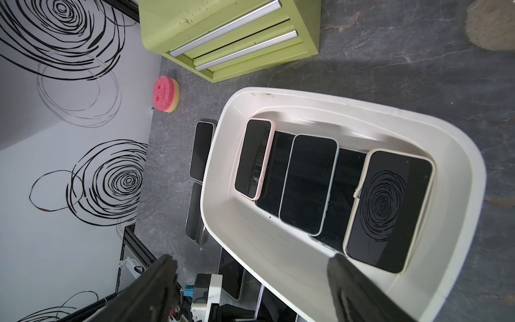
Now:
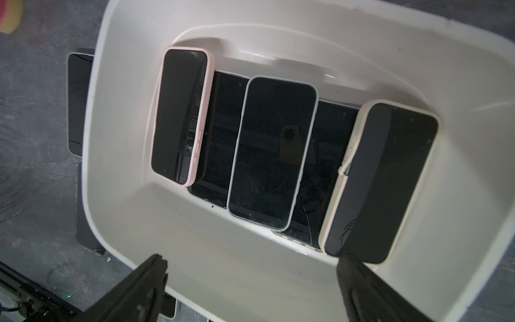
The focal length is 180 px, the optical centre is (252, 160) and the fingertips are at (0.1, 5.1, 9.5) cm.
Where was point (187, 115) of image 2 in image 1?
[256, 154]
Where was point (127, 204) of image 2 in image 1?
[219, 208]
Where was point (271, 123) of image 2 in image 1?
[308, 162]
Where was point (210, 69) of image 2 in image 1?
[272, 131]
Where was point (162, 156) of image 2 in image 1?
[241, 180]
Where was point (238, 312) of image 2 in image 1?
[284, 287]
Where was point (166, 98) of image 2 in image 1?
[246, 146]
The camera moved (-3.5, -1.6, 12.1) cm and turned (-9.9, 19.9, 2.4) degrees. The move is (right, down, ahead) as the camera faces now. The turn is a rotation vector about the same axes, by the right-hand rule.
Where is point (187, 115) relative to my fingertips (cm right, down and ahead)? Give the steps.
In image 1: (256, 154)
Lens distortion: small
Corrected for the turn = (256, 154) rotated by (9.9, -19.9, -2.4) degrees = (190, 122)
Shift in y = 122 − 115 = 7 px, too small to triangulate
Estimated depth ≈ 21.3 cm
Right of the camera ≈ -7.6 cm
Down from the camera ≈ -4.9 cm
Offset = (right, down, depth) − fingertips = (-7.6, -4.9, 21.3) − (0.1, 5.1, 9.5) = (-7.7, -10.0, 11.8) cm
Would closing now pinch that exact spot? no
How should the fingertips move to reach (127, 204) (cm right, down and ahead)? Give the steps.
In image 1: (219, 208)
Lens distortion: small
Corrected for the turn = (219, 208) rotated by (9.9, -19.9, -2.4) degrees = (151, 183)
Shift in x = 151 − 127 = 24 px
Pixels from centre = 151 − 252 = -101 px
Depth = (focal length × move right − pixels from centre × move ahead) / shift = (180 × (-3.5) − (-101) × 12.1) / 24 = (-630 − (-1222.1)) / 24 = 592.1 / 24 = 24.7 cm
Right of the camera ≈ -17.1 cm
Down from the camera ≈ 5.6 cm
Offset = (right, down, depth) − fingertips = (-17.1, 5.6, 24.7) − (0.1, 5.1, 9.5) = (-17.2, 0.5, 15.2) cm
Would closing now pinch that exact spot? no
